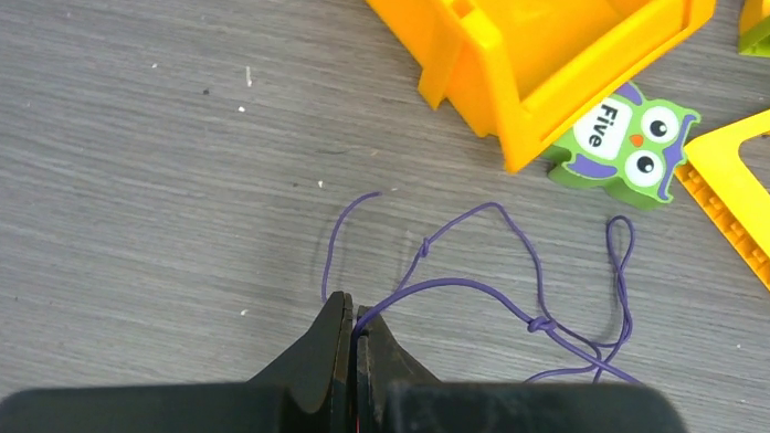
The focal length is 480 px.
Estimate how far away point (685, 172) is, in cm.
23.4
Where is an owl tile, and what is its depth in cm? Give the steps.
Position in the image: (620, 154)
Edge pixels: (604, 187), (639, 91)
Apparent size = sqrt((639 - 604)^2 + (187 - 91)^2) = 102 px
True size: about 4.8 cm
Depth = focal length * true size / apparent size = 480 * 4.8 / 102 = 22.6 cm
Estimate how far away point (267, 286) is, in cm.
23.1
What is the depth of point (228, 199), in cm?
23.5
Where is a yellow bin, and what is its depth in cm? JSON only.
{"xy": [525, 54], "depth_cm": 24.3}
